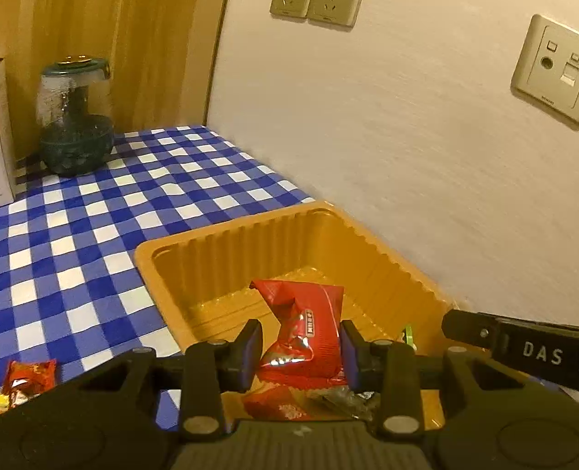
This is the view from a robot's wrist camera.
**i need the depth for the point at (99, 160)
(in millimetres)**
~444mm

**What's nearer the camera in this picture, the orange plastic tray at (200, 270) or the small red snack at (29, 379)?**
the small red snack

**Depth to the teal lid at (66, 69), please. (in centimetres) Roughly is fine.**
~34cm

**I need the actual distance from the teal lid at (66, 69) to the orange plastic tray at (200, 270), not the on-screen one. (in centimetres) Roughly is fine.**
~34cm

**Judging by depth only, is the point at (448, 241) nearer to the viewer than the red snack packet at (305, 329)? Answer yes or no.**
no

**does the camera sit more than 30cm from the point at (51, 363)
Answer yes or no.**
no

